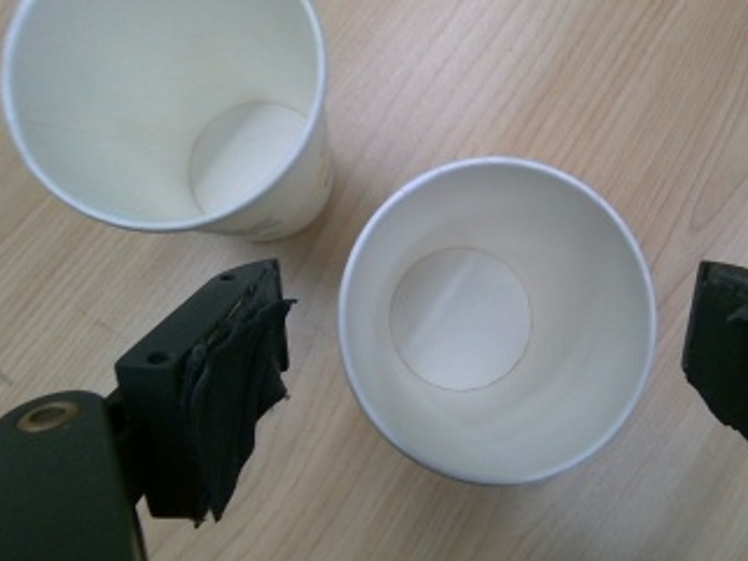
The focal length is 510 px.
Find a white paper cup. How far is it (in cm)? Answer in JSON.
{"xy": [164, 89], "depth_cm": 16.0}
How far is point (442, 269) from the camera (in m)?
0.192
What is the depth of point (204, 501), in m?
0.070
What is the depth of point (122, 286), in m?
0.186
